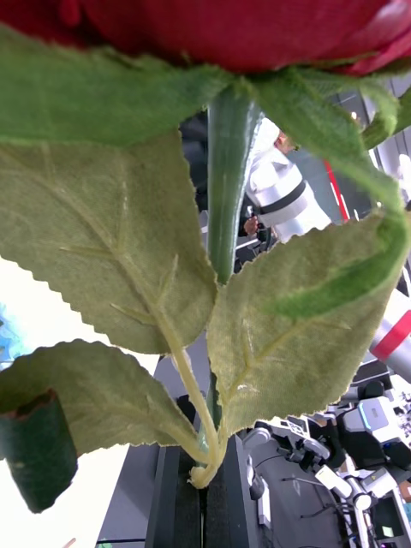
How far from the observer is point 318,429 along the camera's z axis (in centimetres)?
177.5

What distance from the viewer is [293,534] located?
3.294 meters

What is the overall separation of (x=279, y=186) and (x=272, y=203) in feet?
0.067

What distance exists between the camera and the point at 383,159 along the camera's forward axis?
481.0cm

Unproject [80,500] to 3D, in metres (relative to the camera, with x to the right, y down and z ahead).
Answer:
(-0.175, 0.323, 0.473)

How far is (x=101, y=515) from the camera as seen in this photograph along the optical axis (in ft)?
1.626

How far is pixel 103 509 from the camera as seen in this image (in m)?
0.502

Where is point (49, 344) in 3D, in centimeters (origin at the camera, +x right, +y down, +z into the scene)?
(-24.0, 11.0, 52.0)

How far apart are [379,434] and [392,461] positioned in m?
0.123

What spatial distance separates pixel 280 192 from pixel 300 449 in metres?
1.416

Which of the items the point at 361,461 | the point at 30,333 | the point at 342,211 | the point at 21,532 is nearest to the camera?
the point at 21,532

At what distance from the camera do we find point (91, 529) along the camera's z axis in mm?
473

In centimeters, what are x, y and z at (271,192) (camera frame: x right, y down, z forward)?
(7.8, -9.3, 38.2)

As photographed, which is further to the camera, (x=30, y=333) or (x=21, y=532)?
(x=30, y=333)

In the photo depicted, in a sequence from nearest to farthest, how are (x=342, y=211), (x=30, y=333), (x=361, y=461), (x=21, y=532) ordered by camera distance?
(x=21, y=532) < (x=30, y=333) < (x=361, y=461) < (x=342, y=211)

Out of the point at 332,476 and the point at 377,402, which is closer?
the point at 332,476

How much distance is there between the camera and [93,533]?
1.553 feet

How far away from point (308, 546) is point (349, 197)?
180.21 inches

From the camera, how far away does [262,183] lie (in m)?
0.382

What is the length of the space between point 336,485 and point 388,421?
0.422m

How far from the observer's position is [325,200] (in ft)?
17.202

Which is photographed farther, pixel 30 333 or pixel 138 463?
pixel 138 463

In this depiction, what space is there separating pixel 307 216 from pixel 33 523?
1.620 feet
